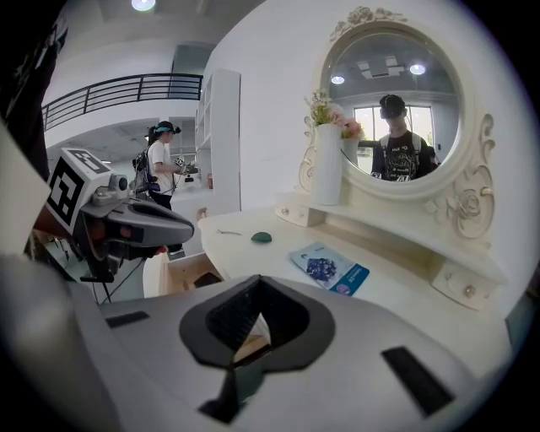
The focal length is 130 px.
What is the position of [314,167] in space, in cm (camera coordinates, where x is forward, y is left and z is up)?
(37.8, -16.2, 15.5)

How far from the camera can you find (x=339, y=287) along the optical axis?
0.613 feet

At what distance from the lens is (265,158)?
750 millimetres

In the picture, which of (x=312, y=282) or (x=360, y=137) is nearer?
(x=312, y=282)

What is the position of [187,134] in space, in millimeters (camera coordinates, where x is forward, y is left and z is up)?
(2731, 1998, 2144)

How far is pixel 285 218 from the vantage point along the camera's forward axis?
0.481 m

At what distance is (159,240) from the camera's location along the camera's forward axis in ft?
0.418

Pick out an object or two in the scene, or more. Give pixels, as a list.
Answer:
- person (160,173)

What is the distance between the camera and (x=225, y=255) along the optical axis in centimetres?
28.7

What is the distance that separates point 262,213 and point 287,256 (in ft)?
0.988

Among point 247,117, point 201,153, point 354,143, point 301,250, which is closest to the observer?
point 301,250

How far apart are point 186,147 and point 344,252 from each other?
3914mm

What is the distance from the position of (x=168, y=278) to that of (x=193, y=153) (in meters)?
3.674

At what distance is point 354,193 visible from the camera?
1.161 ft

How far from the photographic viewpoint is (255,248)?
31.3cm

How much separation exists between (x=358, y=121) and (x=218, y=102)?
3.403ft

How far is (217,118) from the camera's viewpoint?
0.846 meters

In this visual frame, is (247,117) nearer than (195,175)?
Yes
